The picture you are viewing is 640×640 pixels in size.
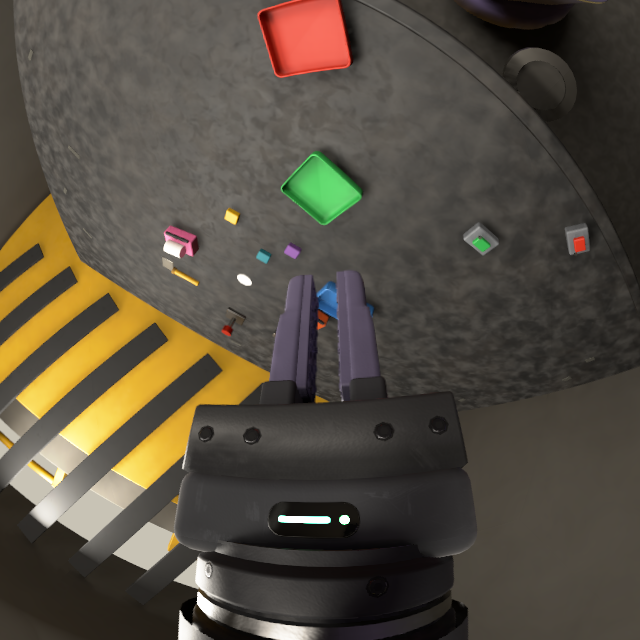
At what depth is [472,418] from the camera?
1.914m

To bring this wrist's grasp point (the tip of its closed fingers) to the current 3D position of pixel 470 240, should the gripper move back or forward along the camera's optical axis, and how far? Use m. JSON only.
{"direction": "forward", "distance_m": 0.289}

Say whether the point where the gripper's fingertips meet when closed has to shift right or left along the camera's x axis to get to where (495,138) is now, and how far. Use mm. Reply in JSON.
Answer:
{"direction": "right", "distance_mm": 224}

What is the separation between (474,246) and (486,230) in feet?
0.119

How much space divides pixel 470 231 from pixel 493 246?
4.7 centimetres

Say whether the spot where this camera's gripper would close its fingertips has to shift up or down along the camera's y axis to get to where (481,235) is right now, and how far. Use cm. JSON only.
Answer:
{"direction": "up", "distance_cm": 11.8}

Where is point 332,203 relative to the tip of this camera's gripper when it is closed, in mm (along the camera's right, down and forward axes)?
(18, -185, 347)

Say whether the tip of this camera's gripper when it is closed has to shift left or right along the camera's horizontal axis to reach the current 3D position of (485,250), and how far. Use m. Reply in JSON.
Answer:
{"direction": "right", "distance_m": 0.268}

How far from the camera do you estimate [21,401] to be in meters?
0.960

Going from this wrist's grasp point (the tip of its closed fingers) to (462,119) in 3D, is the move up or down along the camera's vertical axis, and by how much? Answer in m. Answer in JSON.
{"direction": "up", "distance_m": 0.239}

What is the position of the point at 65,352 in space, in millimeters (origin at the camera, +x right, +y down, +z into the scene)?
(-1385, 177, 1176)

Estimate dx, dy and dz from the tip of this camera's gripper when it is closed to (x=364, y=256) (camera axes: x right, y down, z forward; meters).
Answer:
(0.084, -0.109, 0.433)

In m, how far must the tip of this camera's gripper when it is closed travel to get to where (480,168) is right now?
0.354

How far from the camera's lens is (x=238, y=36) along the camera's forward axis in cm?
25.8

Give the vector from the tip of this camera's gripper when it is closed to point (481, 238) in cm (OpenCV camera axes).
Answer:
(24.6, -11.1, 26.6)

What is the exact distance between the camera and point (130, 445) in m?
1.182

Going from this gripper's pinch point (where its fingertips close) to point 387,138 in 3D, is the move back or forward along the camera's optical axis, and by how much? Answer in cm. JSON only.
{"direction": "forward", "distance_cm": 21.7}

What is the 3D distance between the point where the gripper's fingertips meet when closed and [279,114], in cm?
37.7

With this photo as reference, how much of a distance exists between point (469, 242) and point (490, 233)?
0.128ft

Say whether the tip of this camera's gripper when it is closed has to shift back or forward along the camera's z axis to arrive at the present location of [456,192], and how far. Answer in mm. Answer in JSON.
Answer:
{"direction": "forward", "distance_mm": 246}
